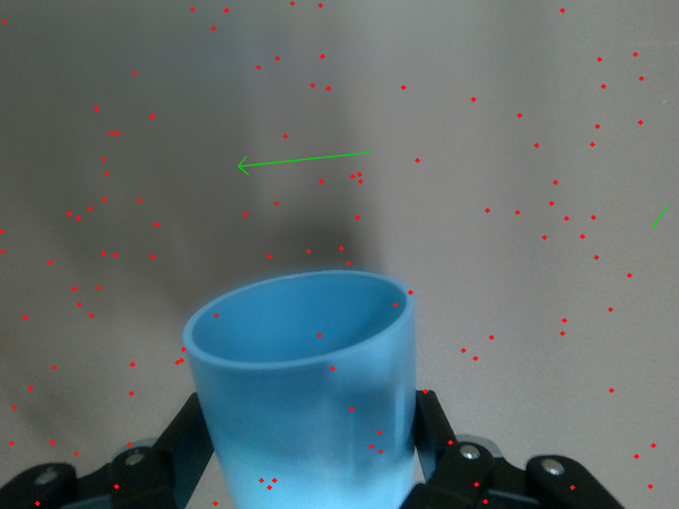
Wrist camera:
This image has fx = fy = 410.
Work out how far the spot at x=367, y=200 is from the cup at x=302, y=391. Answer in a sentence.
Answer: The distance separating the spot at x=367, y=200 and the cup at x=302, y=391 is roughly 10.6 cm.
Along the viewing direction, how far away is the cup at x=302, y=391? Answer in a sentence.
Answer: The cup at x=302, y=391 appears at a camera distance of 10.9 cm.
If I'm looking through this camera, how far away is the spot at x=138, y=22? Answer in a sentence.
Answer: The depth of the spot at x=138, y=22 is 17.6 cm.
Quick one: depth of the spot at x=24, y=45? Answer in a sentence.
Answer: In this image, the depth of the spot at x=24, y=45 is roughly 17.0 cm.
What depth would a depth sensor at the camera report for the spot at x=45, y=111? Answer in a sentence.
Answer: The spot at x=45, y=111 appears at a camera distance of 17.3 cm.
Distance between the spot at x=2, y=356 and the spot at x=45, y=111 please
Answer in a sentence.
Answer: A straight line from the spot at x=2, y=356 to the spot at x=45, y=111 would be 10.7 cm long.
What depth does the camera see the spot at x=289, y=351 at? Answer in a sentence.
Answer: Looking through the camera, the spot at x=289, y=351 is about 16.8 cm away.
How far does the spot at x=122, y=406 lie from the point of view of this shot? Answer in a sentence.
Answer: The spot at x=122, y=406 lies at roughly 18.3 cm from the camera.
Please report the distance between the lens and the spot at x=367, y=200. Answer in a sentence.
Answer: In this image, the depth of the spot at x=367, y=200 is roughly 19.2 cm.
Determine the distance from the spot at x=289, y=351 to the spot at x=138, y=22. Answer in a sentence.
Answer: The distance of the spot at x=289, y=351 from the spot at x=138, y=22 is about 15.5 cm.
